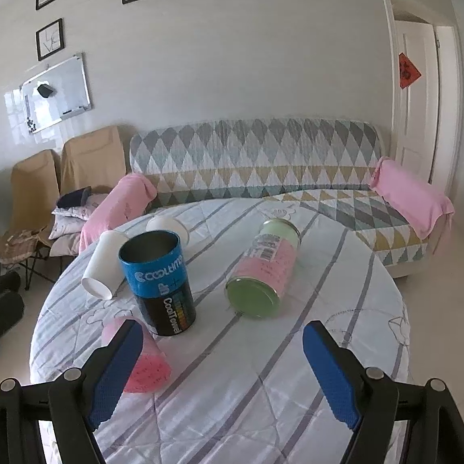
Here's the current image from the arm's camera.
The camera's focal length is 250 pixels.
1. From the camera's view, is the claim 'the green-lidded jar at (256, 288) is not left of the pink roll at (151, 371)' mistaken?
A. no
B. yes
A
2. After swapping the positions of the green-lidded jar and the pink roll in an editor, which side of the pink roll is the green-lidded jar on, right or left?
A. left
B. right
A
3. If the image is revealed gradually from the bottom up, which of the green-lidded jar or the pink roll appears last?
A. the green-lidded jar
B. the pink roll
A
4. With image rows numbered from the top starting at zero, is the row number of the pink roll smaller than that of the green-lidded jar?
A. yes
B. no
B
